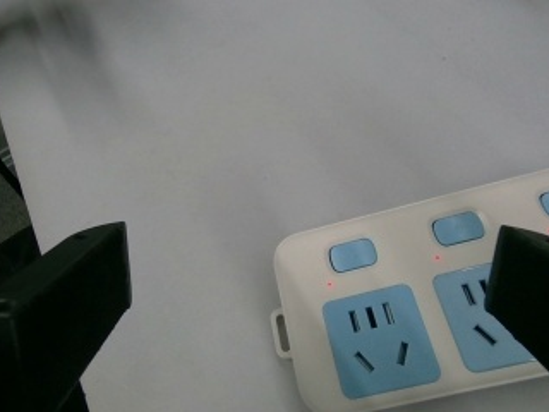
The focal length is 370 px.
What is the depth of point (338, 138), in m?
0.208
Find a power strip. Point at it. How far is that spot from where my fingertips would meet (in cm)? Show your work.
Where the fingertips would meet: pixel (298, 227), depth ≈ 11.2 cm
Power strip: pixel (393, 340), depth ≈ 13.3 cm
Forward = object depth - fingertip depth = 13.3 - 11.2 = 2.1 cm
Right of the fingertips ≈ 3.6 cm
Down from the fingertips ≈ 4.2 cm
Total distance = √(forward² + right² + down²) = √(2.1² + 3.6² + 4.2²) = 5.9 cm
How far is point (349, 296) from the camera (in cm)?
14.3
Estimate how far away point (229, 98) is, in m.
0.238
